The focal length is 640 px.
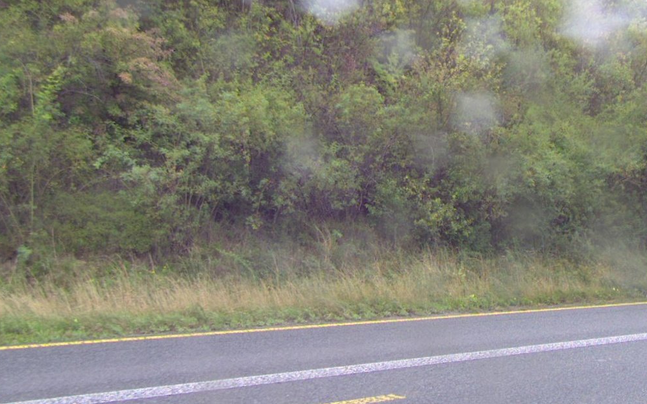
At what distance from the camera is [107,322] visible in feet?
28.3

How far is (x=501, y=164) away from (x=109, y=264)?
1031 centimetres

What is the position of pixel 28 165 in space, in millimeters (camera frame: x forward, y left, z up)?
(11503, 5276, 631)

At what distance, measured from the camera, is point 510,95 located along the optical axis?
65.2 ft

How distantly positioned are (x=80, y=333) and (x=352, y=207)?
29.3 ft

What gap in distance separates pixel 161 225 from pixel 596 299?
8.81 metres

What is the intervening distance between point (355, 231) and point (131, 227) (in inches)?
218

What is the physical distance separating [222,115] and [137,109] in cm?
183

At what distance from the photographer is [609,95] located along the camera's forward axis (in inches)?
956

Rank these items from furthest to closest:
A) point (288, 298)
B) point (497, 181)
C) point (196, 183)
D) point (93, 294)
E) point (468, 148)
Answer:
point (468, 148) → point (497, 181) → point (196, 183) → point (288, 298) → point (93, 294)

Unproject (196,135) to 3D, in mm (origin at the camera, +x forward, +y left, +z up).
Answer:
(12642, 2486, 1249)

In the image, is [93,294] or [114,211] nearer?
[93,294]

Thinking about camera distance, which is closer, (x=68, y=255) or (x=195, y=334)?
(x=195, y=334)

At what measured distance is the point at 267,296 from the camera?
10.8m

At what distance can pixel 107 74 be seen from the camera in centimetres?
1388

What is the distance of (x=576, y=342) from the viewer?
322 inches

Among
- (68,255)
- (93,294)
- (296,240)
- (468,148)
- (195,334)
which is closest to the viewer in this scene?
(195,334)

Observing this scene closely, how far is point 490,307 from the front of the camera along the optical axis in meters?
11.5

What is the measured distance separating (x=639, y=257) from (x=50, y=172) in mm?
16422

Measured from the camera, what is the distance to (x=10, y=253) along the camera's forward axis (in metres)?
11.3

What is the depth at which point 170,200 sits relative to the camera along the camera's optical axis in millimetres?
11959

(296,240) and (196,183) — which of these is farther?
(296,240)

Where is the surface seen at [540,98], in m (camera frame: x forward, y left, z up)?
(20.38, -6.88, 3.15)
